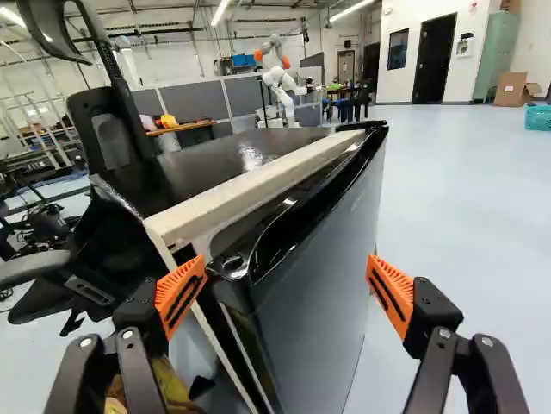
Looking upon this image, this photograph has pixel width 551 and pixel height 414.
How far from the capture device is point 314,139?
0.406 meters

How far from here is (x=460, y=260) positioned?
1106mm

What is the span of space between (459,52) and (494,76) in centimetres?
102.6

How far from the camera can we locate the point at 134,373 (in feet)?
0.286

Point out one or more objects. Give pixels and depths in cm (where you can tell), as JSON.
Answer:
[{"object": "pale strip", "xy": [250, 189], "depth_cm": 22.7}, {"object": "fridge door", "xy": [319, 285]}]

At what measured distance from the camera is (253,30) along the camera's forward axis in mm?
6207

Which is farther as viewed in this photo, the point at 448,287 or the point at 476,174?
the point at 476,174

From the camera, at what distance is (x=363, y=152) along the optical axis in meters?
0.353

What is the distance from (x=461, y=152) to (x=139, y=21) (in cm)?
788.5

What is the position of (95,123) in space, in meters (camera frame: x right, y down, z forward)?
(-0.473, -0.232, 0.503)

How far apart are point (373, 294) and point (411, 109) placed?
651.5cm

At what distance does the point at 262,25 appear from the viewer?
6.213 m

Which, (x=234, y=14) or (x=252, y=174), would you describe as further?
(x=234, y=14)

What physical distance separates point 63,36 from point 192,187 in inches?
26.44

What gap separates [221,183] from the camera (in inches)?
10.24

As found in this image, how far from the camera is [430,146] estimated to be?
2806 millimetres

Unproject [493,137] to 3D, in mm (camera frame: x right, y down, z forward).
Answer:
(2911, -1097, 2781)
